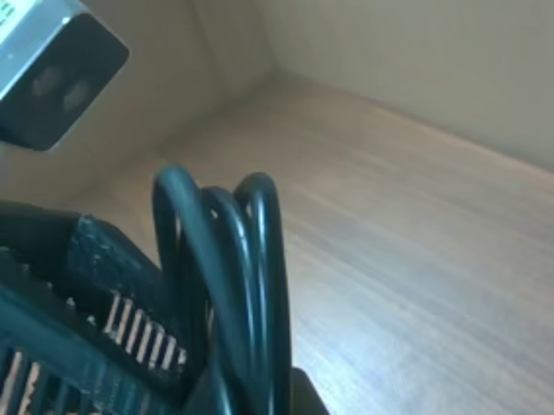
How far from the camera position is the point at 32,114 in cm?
17.3

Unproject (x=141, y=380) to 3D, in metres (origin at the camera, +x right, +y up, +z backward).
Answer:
(-0.028, -0.036, -0.134)

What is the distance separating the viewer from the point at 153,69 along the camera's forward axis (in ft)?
3.414

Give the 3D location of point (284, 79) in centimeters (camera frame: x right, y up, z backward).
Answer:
(1.4, 23.2, -113.6)

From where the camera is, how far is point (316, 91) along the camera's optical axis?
3.507 feet

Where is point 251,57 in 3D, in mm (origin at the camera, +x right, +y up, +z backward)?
(-47, 272, -1135)

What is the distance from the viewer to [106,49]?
7.24 inches

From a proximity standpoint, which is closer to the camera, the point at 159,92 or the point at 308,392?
the point at 308,392

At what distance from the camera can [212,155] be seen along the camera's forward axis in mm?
1011

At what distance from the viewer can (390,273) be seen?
2.323ft

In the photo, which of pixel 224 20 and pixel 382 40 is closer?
pixel 382 40

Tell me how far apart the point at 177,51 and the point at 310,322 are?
56.7 centimetres

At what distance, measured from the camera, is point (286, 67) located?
45.19 inches

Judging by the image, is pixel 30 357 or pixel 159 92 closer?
pixel 30 357

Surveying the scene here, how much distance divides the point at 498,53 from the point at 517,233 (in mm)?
205

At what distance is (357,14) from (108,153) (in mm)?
463

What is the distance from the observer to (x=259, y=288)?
8.4 centimetres

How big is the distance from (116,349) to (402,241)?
62.7 centimetres

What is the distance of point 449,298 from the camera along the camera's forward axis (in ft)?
2.161

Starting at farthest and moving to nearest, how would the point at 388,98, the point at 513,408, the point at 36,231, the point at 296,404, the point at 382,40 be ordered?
1. the point at 388,98
2. the point at 382,40
3. the point at 513,408
4. the point at 36,231
5. the point at 296,404

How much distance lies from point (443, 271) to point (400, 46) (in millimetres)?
331

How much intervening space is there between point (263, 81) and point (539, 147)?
1.785 ft

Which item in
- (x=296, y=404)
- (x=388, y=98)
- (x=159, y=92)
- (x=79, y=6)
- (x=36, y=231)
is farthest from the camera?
(x=159, y=92)
